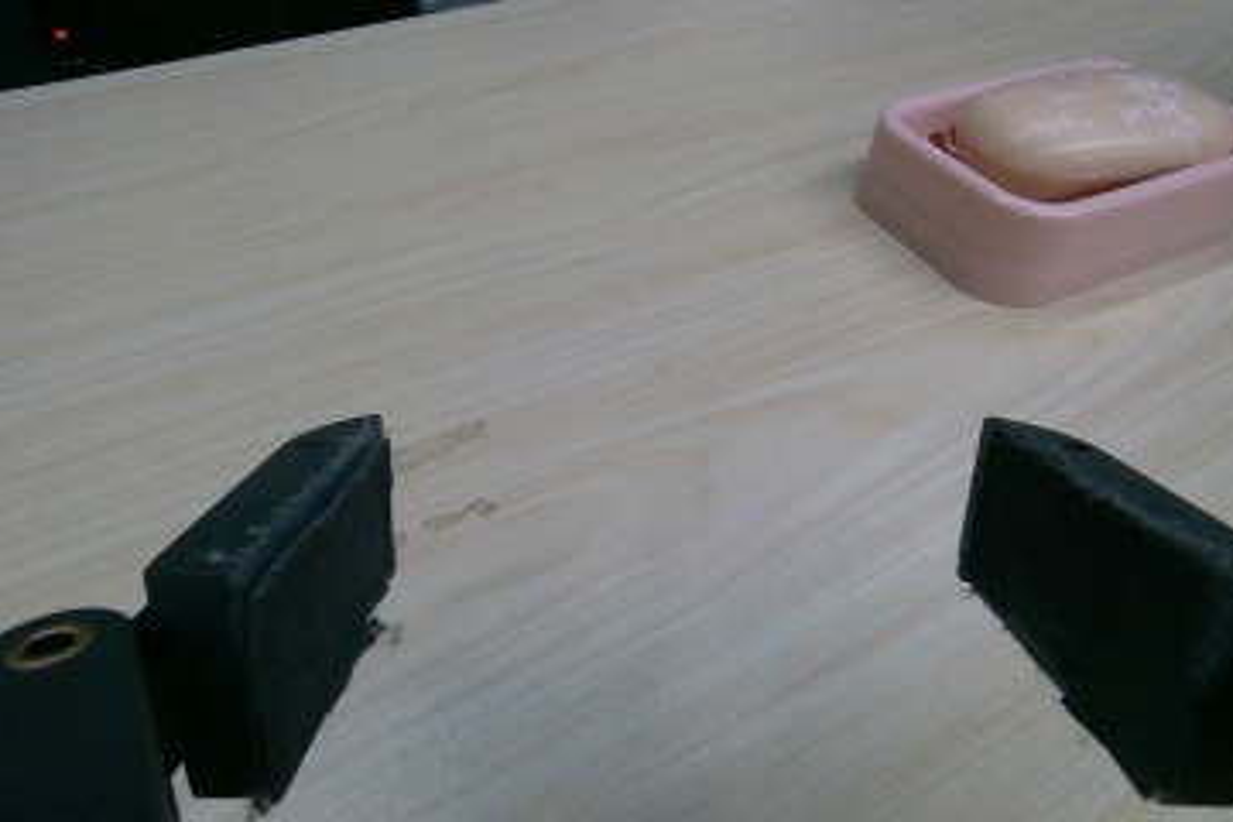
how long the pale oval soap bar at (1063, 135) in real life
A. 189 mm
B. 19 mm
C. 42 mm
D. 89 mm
D
